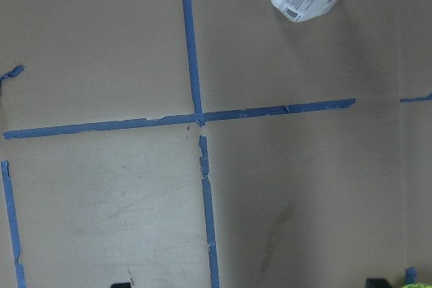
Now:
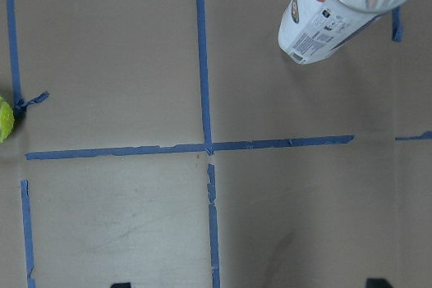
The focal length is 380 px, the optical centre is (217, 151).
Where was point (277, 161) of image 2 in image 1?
[273, 129]
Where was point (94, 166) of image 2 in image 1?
[78, 142]
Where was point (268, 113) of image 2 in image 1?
[261, 78]
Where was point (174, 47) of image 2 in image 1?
[157, 9]
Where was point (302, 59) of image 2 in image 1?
[297, 15]
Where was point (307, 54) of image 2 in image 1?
[302, 9]
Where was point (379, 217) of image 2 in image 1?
[384, 186]
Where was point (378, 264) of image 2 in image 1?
[383, 235]
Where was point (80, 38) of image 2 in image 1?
[53, 4]
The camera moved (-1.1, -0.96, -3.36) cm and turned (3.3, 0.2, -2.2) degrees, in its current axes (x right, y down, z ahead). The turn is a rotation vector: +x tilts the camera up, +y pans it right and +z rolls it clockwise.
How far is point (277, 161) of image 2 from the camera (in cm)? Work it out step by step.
Match in image 1: (273, 129)
Lens distortion: small
Corrected for the turn = (273, 129) rotated by (-3.3, -0.2, 2.2) degrees = (272, 153)
Disparity in y = 153 - 161 = -8 px, too small to triangulate
Depth ≈ 49.0 cm
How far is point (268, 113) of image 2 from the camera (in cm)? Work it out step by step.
Match in image 1: (261, 78)
Lens distortion: small
Corrected for the turn = (261, 78) rotated by (-3.3, -0.2, 2.2) degrees = (262, 102)
Disparity in y = 102 - 113 = -11 px
Pixels from centre = 102 - 151 = -49 px
Depth = (focal length * move down - pixels from centre * move ahead) / disparity = (380 * (-0.96) - (-49) * (-3.36)) / (-11) = (-364.8 - 164.64) / (-11) = -529.44 / (-11) = 48.1 cm
